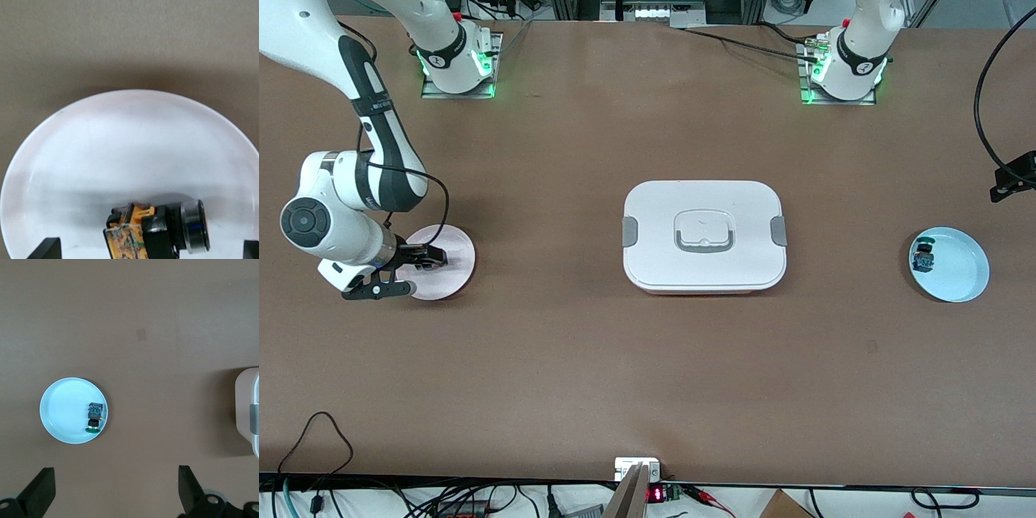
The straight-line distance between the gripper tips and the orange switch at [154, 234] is 3.0 cm.
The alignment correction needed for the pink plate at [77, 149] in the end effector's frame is 5.3 cm left and 4.5 cm up.
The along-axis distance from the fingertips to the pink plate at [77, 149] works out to 4.7 cm.
